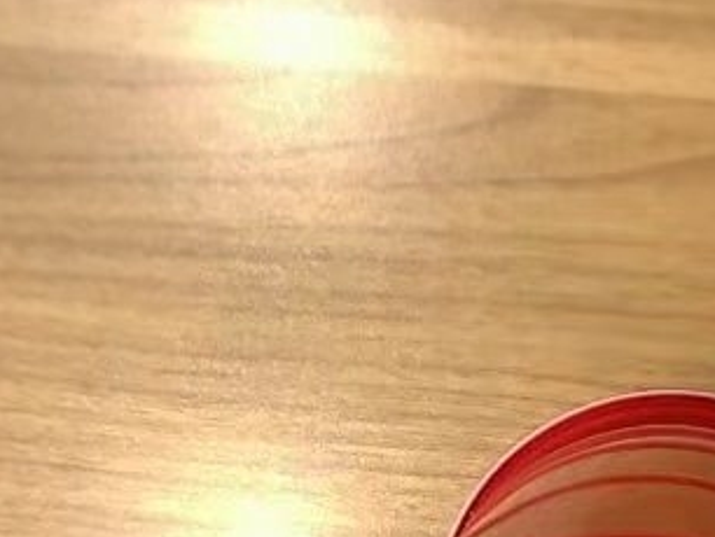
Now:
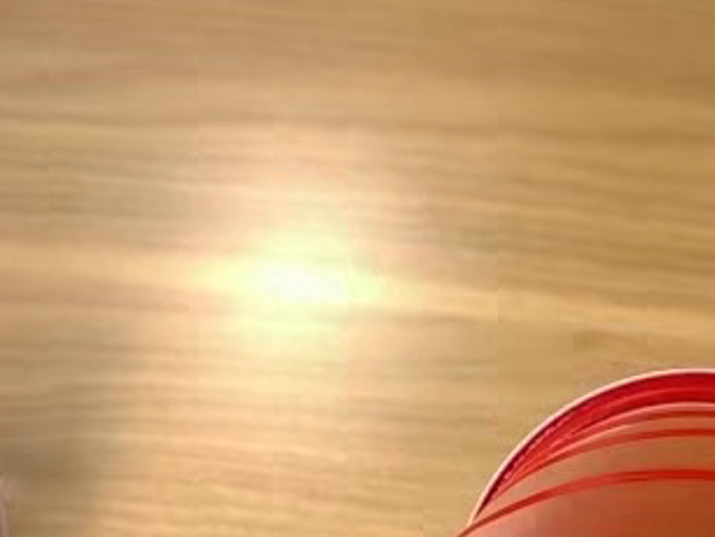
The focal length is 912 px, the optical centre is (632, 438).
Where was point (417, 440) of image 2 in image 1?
[251, 290]
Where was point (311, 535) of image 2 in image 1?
[102, 451]
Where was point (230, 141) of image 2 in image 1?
out of view
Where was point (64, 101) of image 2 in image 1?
out of view
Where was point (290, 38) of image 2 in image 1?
out of view
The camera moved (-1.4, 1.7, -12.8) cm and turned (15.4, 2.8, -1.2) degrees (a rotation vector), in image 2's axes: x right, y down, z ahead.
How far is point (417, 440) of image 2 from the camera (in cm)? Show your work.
Match in image 1: (251, 290)
Lens distortion: small
Without the rotation = (251, 290) rotated by (-15.4, -2.8, 1.2) degrees = (202, 528)
Parallax in x = 202 − 417 = -215 px
Pixels from centre = 202 − 632 = -430 px
Depth = (focal length × move right − pixels from centre × move ahead) / parallax = (912 × (-1.4) − (-430) × (-12.8)) / (-215) = (-1276.8 − 5504) / (-215) = -6780.8 / (-215) = 31.5 cm
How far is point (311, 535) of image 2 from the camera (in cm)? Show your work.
Match in image 1: (102, 451)
Lens distortion: small
Without the rotation = (102, 451) rotated by (-15.4, -2.8, 1.2) degrees = (14, 695)
Parallax in x = 14 − 311 = -297 px
Pixels from centre = 14 − 632 = -618 px
Depth = (focal length × move right − pixels from centre × move ahead) / parallax = (912 × (-1.4) − (-618) × (-12.8)) / (-297) = (-1276.8 − 7910.4) / (-297) = -9187.2 / (-297) = 30.9 cm
